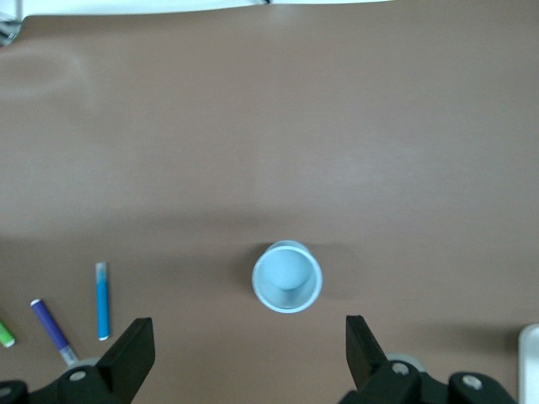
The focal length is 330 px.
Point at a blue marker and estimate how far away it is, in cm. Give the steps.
Position in the image: (102, 286)
Opposite edges: (101, 262), (103, 340)
Size in the image = sqrt((103 - 101)^2 + (340 - 262)^2) = 78 px
Real size: about 13.2 cm
Depth = focal length * real size / size in the image = 330 * 13.2 / 78 = 55.8 cm
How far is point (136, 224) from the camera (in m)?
0.548
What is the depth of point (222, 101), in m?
0.528
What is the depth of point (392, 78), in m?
0.503
